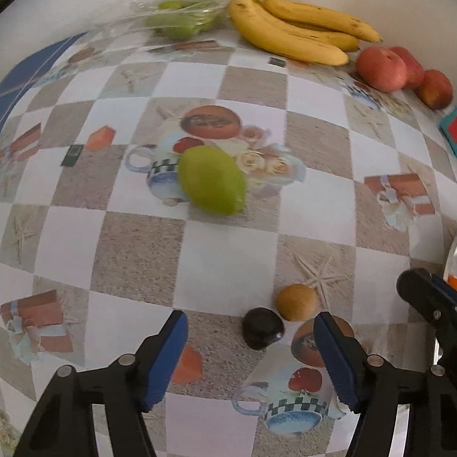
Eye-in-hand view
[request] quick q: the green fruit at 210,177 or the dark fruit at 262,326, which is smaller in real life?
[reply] dark fruit
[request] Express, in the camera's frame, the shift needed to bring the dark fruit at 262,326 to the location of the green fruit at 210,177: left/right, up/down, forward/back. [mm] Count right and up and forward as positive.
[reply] [-31, 89, -2]
